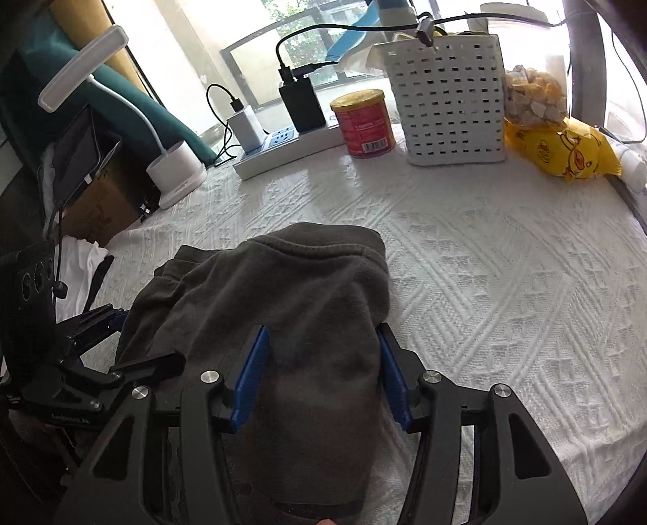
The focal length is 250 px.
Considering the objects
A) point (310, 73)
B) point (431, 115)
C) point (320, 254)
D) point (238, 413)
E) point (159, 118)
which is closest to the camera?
point (238, 413)

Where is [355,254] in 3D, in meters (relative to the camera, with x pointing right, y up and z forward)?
(0.018, 0.005, 0.123)

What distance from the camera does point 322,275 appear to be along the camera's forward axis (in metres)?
0.13

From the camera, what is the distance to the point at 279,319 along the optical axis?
0.412 ft

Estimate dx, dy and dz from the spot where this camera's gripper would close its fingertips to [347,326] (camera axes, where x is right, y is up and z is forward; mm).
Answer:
(11, 9, -23)

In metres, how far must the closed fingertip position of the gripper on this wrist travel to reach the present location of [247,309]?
0.04

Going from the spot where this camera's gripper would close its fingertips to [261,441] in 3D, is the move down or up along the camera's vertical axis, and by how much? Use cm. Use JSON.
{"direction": "down", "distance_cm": 4.4}

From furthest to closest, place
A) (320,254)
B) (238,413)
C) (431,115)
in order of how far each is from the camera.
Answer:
1. (431,115)
2. (320,254)
3. (238,413)

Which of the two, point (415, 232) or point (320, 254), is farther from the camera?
point (415, 232)

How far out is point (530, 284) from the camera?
0.10 m

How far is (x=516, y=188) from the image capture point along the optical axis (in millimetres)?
143

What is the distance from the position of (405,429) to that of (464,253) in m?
0.11

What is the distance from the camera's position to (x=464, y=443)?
0.07 m

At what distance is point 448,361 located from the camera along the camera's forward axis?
0.10m

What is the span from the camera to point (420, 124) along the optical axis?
16.7 cm

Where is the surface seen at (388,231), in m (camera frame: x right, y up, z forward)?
(0.047, 0.023, 0.167)

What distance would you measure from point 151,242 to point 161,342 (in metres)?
0.21

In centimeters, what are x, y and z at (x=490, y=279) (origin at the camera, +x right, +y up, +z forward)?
(9.6, -0.9, 11.6)

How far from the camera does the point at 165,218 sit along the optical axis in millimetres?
341

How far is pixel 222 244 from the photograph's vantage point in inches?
9.16

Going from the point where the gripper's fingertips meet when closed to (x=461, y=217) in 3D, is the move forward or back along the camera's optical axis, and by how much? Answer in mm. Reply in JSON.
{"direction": "forward", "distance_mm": 21}

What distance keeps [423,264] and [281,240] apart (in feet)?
0.28

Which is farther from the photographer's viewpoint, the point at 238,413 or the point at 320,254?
the point at 320,254

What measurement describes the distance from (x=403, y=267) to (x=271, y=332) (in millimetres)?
85

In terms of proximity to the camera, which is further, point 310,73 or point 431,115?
point 310,73

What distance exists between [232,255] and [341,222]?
0.09 metres
